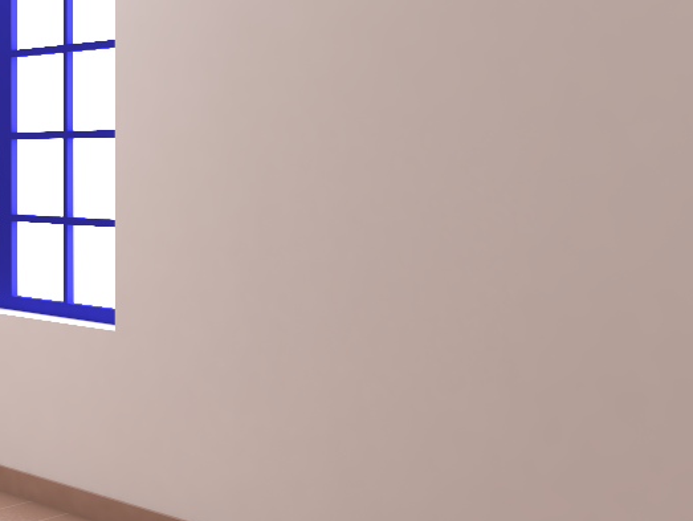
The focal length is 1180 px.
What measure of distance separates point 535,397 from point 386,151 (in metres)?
0.83

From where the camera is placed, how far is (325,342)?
360 centimetres

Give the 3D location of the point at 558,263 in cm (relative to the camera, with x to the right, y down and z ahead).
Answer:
(55, 1, 304)

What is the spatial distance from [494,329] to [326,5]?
111 centimetres

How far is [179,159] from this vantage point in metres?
4.00

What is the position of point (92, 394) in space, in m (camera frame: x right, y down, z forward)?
(-0.94, 0.49, 4.39)

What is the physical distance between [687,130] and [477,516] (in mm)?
1207

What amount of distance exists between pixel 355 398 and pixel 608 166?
3.56 feet

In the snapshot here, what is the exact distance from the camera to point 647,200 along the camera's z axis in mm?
2866

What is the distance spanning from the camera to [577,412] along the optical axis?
9.97 feet

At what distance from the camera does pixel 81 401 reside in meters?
4.44

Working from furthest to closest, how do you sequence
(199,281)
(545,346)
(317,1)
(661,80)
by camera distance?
(199,281)
(317,1)
(545,346)
(661,80)

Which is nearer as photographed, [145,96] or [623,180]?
[623,180]

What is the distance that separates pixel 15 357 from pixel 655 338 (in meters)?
2.77

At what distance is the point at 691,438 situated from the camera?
9.30ft

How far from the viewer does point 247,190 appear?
3.79 metres

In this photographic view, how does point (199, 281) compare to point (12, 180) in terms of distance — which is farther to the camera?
point (12, 180)

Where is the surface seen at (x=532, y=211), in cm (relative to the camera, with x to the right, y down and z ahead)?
(49, -13, 309)

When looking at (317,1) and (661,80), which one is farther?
(317,1)

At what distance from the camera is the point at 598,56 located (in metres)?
2.93

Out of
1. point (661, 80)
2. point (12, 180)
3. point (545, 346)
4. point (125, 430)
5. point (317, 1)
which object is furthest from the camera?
point (12, 180)

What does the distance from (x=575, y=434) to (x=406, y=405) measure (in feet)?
1.82

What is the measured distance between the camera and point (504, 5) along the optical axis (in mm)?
3101
